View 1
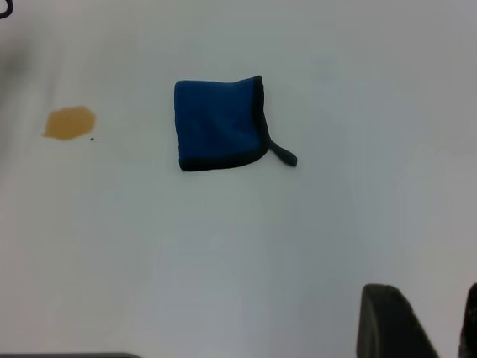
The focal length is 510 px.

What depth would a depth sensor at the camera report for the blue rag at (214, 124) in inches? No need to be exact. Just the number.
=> 23
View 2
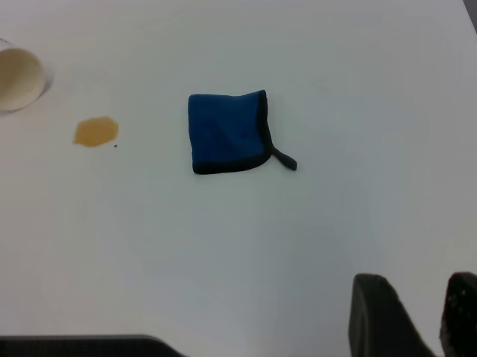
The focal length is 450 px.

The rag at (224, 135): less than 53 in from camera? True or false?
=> true
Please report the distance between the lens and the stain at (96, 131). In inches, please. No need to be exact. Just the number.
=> 24
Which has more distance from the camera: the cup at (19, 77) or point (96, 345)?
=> cup at (19, 77)
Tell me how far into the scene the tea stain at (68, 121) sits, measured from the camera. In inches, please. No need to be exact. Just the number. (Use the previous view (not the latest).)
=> 24
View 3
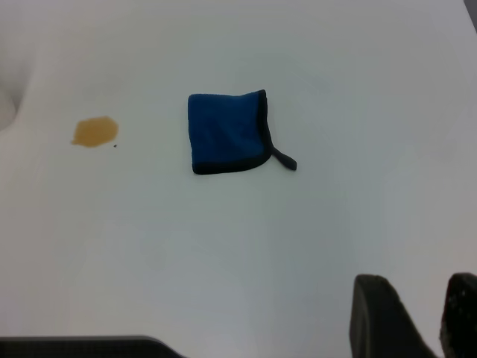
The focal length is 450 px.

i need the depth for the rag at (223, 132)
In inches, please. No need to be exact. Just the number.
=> 23
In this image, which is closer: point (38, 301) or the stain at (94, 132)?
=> point (38, 301)
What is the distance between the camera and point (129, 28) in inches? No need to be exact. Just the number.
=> 28
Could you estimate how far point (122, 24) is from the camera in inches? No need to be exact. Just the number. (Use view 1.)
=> 27
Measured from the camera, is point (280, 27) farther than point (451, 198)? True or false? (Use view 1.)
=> true
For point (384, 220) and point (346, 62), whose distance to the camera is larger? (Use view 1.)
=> point (346, 62)
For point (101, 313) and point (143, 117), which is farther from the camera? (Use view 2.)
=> point (143, 117)
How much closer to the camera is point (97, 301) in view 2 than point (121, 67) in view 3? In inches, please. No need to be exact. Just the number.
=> 7
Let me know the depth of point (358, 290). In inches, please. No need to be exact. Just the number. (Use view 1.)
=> 19
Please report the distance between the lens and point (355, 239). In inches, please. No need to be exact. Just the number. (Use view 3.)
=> 20
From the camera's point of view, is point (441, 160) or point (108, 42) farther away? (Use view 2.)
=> point (108, 42)
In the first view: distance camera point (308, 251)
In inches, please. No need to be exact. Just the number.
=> 20
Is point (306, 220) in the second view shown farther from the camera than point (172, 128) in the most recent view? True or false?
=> false
